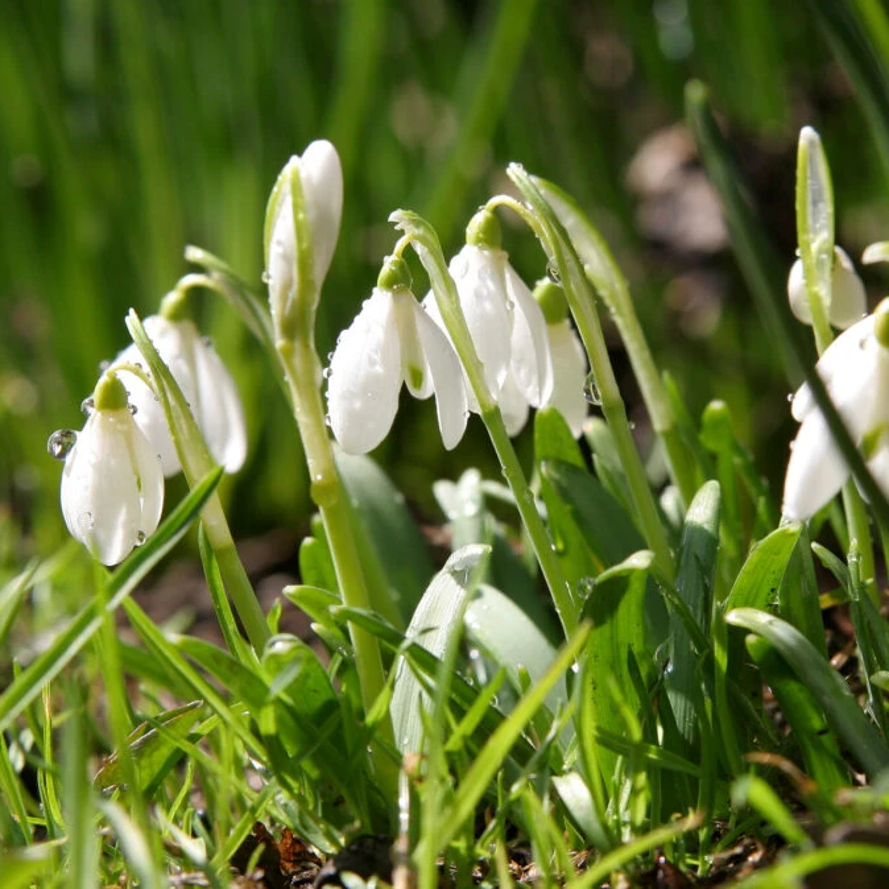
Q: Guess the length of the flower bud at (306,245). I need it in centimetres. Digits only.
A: 2.1
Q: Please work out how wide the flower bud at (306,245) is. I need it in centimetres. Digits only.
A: 0.7
